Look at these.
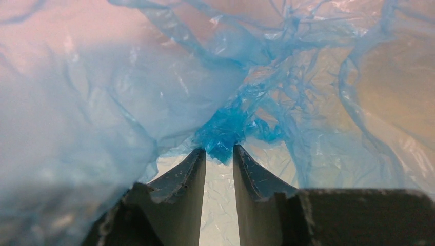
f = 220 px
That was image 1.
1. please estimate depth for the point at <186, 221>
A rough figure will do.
2 inches.
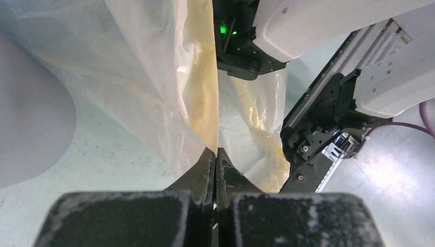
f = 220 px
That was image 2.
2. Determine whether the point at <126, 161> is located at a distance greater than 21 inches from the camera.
No.
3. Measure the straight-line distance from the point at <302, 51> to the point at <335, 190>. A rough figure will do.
14 inches.
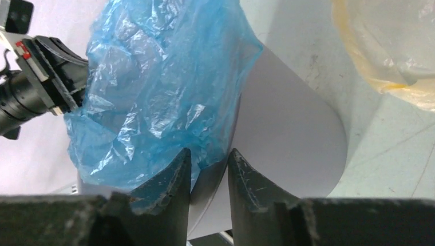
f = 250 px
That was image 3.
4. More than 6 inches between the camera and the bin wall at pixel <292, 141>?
Yes.
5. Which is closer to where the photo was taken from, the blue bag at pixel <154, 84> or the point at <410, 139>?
The blue bag at pixel <154, 84>.
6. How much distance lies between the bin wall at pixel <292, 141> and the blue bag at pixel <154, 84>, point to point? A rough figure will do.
5 inches.
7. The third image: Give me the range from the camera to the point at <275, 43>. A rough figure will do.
18 inches.
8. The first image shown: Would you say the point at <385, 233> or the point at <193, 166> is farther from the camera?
The point at <193, 166>.
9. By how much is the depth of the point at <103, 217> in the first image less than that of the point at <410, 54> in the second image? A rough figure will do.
7 inches.
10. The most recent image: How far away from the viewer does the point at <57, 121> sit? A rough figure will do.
29 inches.
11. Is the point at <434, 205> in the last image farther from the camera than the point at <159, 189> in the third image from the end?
No.
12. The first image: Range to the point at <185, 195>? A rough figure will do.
3 inches.
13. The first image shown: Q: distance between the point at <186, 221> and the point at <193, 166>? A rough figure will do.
2 inches.
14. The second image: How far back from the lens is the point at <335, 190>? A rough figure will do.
17 inches.
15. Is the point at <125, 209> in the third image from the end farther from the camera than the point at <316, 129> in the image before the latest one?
No.
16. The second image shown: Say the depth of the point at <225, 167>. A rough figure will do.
4 inches.
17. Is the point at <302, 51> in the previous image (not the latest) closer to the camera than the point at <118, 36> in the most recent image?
No.
